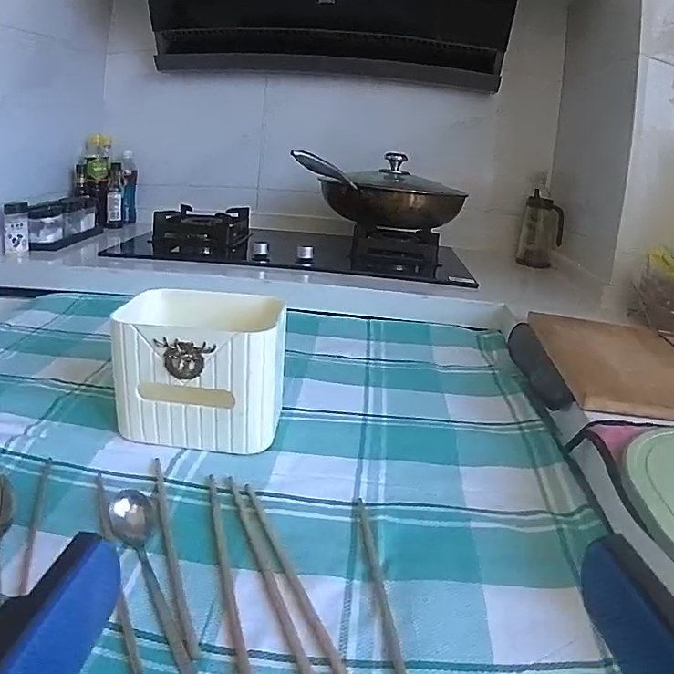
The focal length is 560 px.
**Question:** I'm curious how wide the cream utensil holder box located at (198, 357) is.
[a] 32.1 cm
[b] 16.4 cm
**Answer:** b

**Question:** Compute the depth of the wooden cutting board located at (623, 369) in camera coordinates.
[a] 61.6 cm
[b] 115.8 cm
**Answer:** a

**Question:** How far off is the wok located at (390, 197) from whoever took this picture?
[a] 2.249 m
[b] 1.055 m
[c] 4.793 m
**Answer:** b

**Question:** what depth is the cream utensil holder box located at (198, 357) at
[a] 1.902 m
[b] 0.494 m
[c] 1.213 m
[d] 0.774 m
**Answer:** b

